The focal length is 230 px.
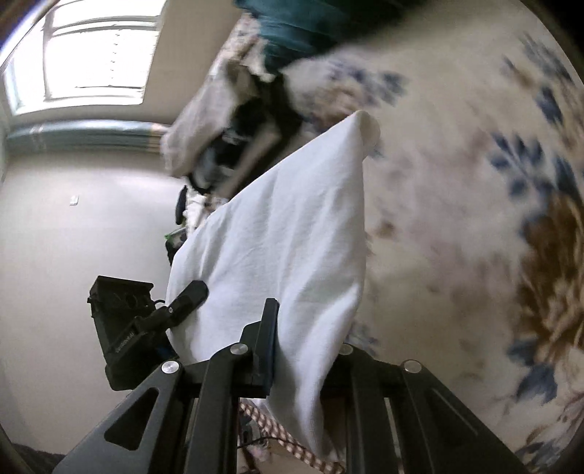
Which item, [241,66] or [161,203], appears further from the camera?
[161,203]

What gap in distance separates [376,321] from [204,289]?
178 mm

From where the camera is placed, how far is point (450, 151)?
0.156 m

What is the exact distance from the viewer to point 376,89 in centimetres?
21.6

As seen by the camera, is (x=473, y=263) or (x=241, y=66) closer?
(x=473, y=263)

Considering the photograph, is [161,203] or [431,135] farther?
[161,203]

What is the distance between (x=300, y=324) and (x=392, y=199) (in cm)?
18.0

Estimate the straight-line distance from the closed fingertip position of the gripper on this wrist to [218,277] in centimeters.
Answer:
7.0

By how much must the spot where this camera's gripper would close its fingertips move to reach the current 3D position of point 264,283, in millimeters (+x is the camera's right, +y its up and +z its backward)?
(-16, 15, -2)

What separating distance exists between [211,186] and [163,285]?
5.988 feet

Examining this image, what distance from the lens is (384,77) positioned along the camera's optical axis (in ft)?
0.667

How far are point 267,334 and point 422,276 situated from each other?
164 millimetres

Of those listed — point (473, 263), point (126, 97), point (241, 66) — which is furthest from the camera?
point (126, 97)

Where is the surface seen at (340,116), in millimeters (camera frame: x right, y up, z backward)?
(71, 182, -269)

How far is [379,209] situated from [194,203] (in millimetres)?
891

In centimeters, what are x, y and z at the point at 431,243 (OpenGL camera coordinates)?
(13.0, 0.4, -17.6)

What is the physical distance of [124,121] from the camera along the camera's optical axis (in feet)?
4.693

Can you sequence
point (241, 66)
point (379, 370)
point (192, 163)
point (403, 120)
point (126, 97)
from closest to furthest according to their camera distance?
point (379, 370) < point (403, 120) < point (241, 66) < point (192, 163) < point (126, 97)

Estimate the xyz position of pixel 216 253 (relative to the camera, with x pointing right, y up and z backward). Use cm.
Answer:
(-5.8, -0.5, -17.3)

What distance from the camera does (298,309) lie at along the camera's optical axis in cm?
9.3

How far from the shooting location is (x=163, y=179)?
2.016 m

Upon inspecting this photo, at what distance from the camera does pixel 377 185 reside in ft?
0.743

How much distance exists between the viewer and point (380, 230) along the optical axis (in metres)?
0.225

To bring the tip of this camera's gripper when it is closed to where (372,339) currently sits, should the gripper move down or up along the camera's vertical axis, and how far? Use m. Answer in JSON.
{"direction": "down", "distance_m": 0.067}

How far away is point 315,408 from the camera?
0.066 m

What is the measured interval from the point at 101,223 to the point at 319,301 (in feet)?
7.868

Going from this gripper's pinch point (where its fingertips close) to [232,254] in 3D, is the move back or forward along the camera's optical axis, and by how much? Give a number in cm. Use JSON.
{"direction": "forward", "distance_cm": 2.9}
